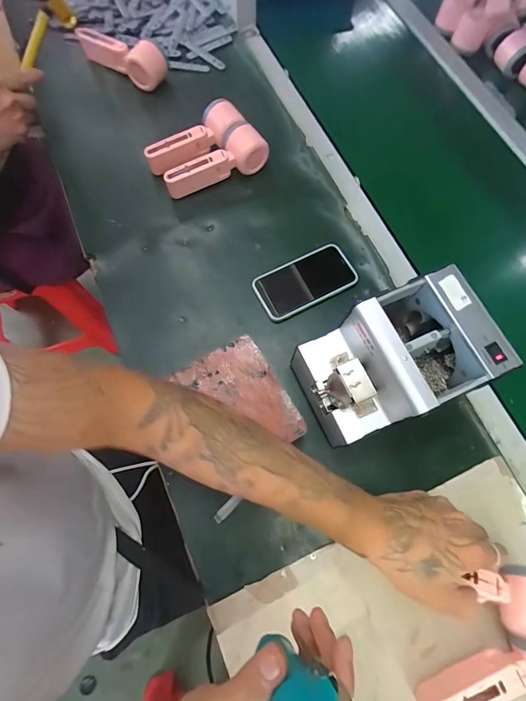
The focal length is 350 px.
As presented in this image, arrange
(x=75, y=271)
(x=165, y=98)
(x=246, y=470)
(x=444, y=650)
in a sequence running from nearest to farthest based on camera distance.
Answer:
(x=246, y=470) < (x=444, y=650) < (x=165, y=98) < (x=75, y=271)

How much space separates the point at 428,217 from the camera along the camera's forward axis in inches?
40.69

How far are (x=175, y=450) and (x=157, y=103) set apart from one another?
0.63 metres

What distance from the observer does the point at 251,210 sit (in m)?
0.55

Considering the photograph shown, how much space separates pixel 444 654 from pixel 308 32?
1.18 m

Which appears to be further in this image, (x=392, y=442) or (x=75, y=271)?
(x=75, y=271)

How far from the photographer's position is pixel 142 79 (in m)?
0.58

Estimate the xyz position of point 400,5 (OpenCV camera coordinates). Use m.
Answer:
(0.274, -0.687, 0.700)

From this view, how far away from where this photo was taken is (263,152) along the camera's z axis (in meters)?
0.54

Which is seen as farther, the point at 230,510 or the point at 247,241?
the point at 247,241

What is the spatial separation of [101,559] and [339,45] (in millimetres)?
1242

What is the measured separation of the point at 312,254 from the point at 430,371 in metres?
0.24

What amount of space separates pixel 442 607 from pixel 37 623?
0.35m

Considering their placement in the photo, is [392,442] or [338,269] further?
[338,269]

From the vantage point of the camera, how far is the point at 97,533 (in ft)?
1.48

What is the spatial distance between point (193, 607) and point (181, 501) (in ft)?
0.75

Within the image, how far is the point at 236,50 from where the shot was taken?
65.0cm

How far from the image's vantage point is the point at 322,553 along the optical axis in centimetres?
41.2

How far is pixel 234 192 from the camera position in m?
0.56

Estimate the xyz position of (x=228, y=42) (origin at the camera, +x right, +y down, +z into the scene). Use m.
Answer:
(-0.062, -0.558, 0.638)

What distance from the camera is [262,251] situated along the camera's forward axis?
0.53 meters

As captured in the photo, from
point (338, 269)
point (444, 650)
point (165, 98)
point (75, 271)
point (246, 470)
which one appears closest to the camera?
point (246, 470)

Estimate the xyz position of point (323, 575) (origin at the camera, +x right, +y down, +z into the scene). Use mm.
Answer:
(69, 258, 404)
